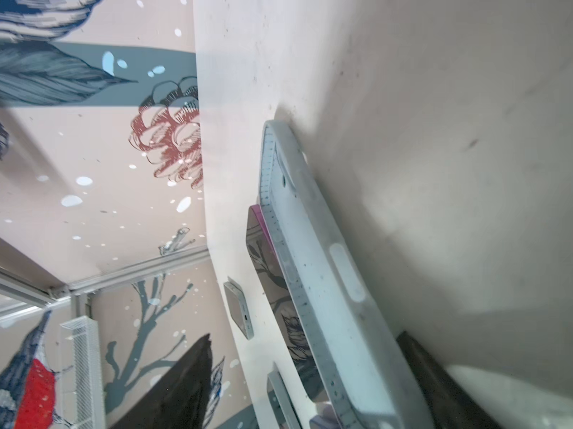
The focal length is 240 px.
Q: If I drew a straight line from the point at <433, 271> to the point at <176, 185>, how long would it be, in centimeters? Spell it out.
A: fifty-seven centimetres
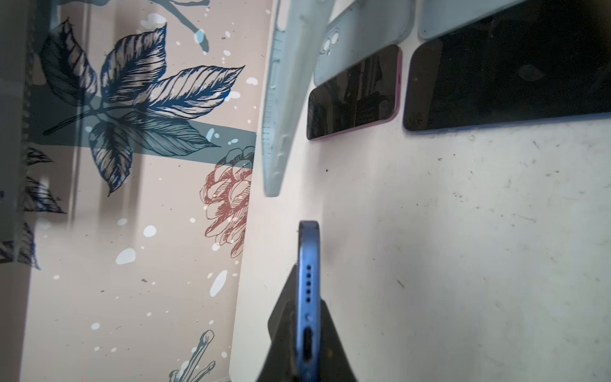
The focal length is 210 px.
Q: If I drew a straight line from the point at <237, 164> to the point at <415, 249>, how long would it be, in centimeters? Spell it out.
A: forty-five centimetres
